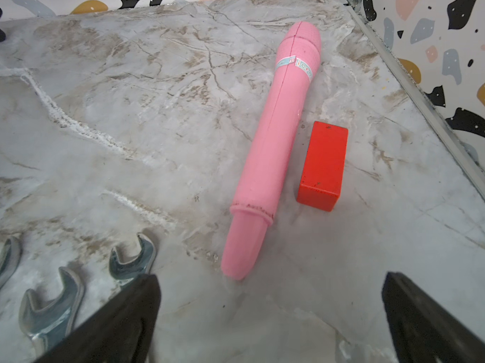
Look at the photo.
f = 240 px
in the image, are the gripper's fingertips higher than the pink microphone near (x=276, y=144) no
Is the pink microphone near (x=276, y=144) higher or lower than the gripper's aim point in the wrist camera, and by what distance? 0.012 m up
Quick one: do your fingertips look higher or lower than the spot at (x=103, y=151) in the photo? lower
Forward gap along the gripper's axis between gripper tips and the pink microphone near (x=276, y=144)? 0.098 m
